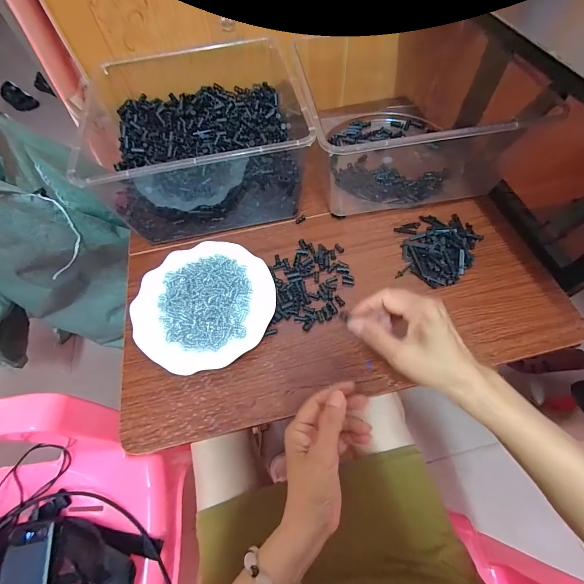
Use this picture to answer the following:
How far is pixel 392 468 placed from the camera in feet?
1.311

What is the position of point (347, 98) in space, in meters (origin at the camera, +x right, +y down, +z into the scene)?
(0.114, -0.395, 0.619)

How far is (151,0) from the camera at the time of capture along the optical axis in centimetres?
43.2

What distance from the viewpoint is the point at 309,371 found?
37.5 cm

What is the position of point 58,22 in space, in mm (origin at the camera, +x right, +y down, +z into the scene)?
(-326, -376, 423)

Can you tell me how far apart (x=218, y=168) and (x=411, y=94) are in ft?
1.354

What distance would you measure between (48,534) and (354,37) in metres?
0.953

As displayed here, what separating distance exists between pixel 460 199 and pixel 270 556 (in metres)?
0.514

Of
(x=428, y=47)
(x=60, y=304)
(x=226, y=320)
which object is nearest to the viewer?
(x=226, y=320)

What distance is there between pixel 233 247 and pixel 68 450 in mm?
450

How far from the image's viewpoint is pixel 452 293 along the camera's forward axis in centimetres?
40.8

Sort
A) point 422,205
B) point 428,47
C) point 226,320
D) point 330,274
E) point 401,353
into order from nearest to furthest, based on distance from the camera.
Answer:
point 401,353
point 226,320
point 330,274
point 422,205
point 428,47

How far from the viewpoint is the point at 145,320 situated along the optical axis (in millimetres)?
389

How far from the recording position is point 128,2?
0.425 meters

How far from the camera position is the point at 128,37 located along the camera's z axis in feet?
1.496

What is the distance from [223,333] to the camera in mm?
384

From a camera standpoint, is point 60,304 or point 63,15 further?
point 60,304

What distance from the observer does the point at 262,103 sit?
525 millimetres

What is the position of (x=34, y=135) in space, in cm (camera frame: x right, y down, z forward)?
(-45.3, -27.6, 53.5)

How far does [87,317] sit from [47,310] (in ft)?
0.280

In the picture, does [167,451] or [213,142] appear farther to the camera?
[167,451]

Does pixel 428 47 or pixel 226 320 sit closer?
pixel 226 320

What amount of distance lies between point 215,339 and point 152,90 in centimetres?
44.9
